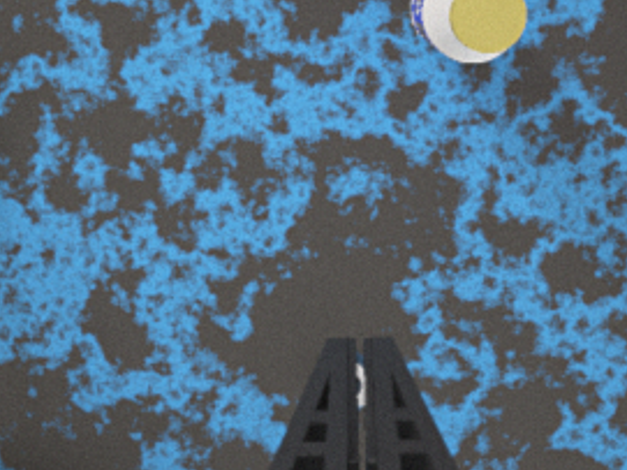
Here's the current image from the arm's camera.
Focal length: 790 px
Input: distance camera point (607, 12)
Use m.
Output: The depth is 0.438 m.
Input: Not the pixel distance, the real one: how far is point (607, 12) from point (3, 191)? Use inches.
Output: Estimated: 14.8 in.
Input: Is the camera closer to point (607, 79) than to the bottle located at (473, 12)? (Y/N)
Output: N.
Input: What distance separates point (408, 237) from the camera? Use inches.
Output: I'd say 19.1 in.
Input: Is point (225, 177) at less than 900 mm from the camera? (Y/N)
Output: Y.
